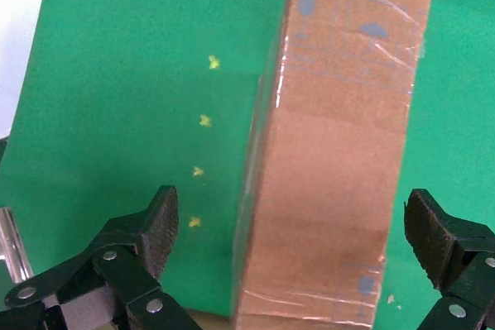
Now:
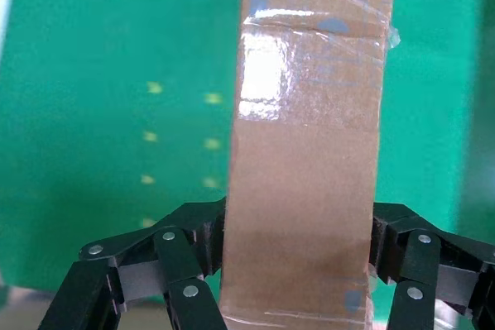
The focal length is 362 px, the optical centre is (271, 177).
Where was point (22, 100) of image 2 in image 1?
[61, 67]
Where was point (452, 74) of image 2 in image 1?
out of view
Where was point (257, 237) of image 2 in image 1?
moved
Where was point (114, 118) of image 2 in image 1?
[163, 95]
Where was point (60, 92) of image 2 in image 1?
[103, 60]
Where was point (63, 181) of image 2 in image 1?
[102, 165]
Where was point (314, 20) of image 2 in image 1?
moved
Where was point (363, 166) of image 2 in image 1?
moved
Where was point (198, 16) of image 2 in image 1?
out of view
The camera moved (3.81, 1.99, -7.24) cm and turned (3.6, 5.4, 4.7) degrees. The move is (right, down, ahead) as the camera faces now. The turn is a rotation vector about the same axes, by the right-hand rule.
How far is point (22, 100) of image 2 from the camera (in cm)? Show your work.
In image 1: (61, 67)
Lens distortion: small
Corrected for the turn = (61, 67) rotated by (-3.6, -5.4, -4.7) degrees = (9, 105)
Shift in x = 9 - 22 = -13 px
Pixels from centre = 9 - 271 = -262 px
Depth = (focal length * move right - pixels from centre * move ahead) / shift = (362 * 3.81 - (-262) * (-7.24)) / (-13) = (1379.22 - 1896.88) / (-13) = -517.66 / (-13) = 39.8 cm
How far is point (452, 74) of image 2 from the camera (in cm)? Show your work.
In image 1: out of view, so can't triangulate
Depth by eye ≈ 49.2 cm
